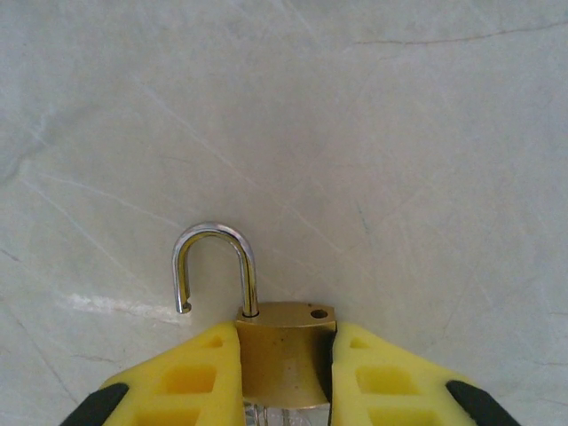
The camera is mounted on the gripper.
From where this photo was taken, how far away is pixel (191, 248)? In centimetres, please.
Its depth is about 8.8 centimetres.
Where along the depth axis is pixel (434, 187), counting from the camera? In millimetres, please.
Estimated at 83 millimetres.
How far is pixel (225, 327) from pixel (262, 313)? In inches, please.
It's about 0.4 inches.
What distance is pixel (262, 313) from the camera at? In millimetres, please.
About 88 millimetres from the camera.
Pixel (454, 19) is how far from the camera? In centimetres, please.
Its depth is about 7.3 centimetres.
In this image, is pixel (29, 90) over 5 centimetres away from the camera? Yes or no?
Yes
